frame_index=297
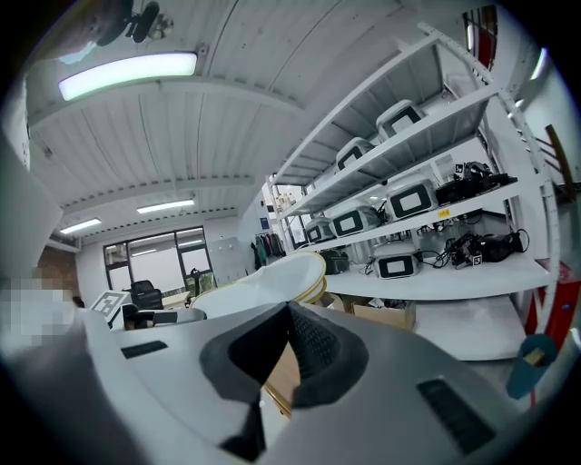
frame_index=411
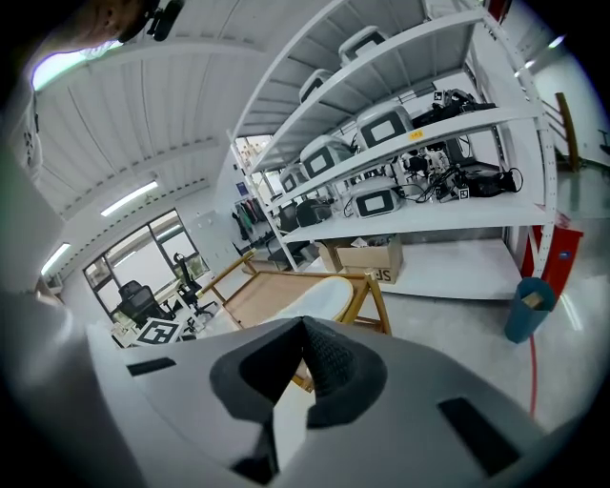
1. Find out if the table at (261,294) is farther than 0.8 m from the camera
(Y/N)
N
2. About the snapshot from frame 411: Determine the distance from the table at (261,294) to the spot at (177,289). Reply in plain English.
The direct distance between the table at (261,294) and the spot at (177,289) works out to 2.07 m.
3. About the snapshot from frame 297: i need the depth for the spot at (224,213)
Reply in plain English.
The spot at (224,213) has a depth from the camera of 4.30 m.
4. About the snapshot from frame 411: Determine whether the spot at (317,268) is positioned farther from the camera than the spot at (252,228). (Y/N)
N
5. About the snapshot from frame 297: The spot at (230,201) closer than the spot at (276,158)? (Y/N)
N
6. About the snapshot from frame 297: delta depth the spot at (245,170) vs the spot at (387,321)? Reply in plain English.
Relative to the spot at (387,321), the spot at (245,170) is further back by 1.95 m.
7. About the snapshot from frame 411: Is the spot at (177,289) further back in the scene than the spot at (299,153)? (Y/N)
Y
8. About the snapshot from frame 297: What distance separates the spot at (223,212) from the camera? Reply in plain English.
The distance between the camera and the spot at (223,212) comes out to 4.29 m.
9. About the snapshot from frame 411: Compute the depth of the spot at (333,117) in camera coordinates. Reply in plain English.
Relative to the camera, the spot at (333,117) sits at a depth of 0.88 m.
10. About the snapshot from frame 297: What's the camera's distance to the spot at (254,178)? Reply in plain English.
The depth of the spot at (254,178) is 3.03 m.
